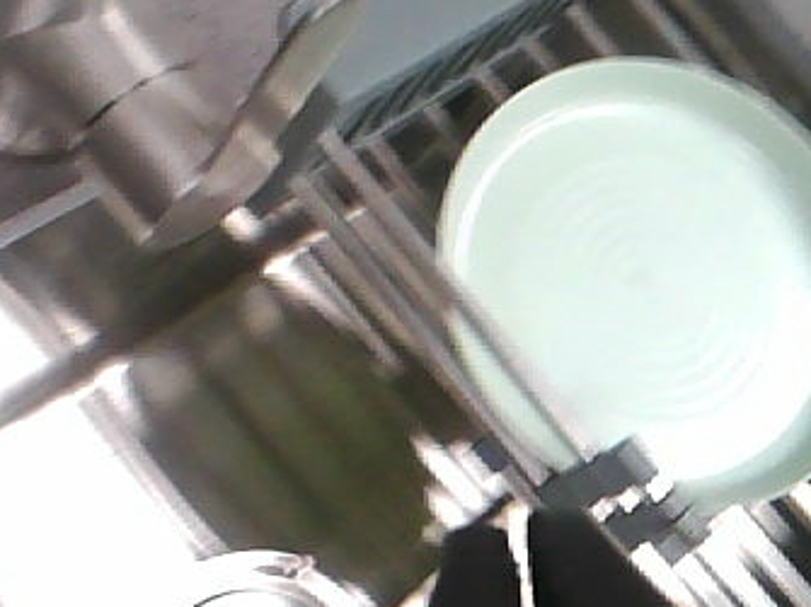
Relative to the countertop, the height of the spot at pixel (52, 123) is four centimetres.
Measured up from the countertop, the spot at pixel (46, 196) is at zero centimetres.
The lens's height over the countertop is thirty centimetres.
